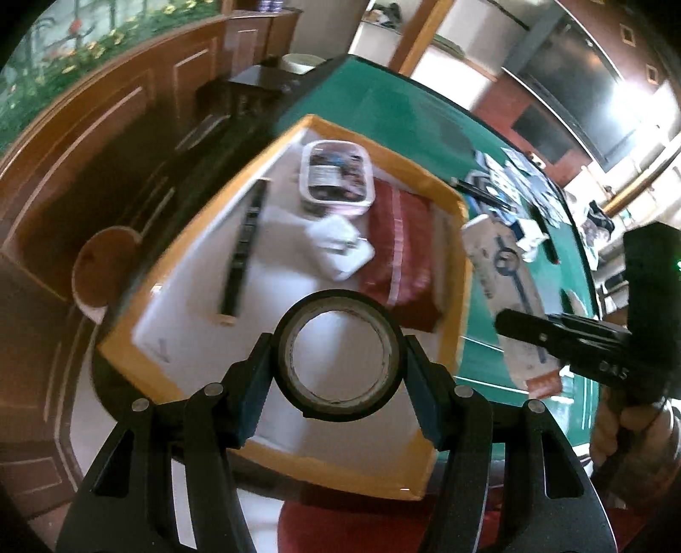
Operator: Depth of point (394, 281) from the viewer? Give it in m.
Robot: 0.215
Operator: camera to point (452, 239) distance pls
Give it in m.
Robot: 0.280
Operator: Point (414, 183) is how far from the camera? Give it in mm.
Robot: 295
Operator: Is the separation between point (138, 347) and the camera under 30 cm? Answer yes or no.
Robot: Yes
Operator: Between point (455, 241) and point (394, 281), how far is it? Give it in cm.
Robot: 11.0
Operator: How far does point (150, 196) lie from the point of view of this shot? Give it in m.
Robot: 0.916
